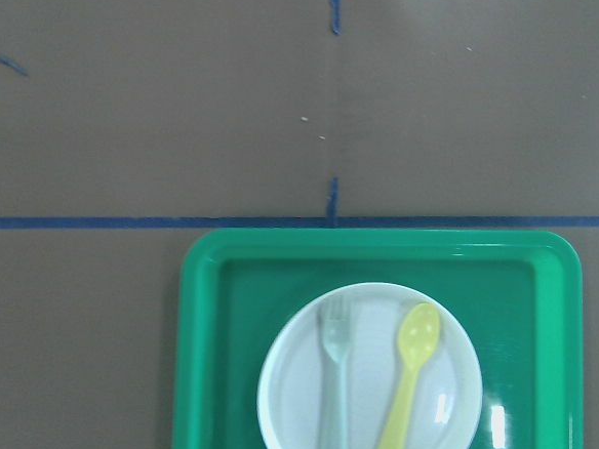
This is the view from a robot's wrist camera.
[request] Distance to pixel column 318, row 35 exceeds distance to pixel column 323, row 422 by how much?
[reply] 6.6 cm.
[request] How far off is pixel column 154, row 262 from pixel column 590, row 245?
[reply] 38.4 cm.
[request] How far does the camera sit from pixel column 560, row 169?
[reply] 41.9 cm.
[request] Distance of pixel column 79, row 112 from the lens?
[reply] 42.3 cm.
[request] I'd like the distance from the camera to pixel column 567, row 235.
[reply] 41.4 cm.
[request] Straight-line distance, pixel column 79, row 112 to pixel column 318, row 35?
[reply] 22.4 cm.
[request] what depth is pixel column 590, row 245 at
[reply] 41.4 cm.
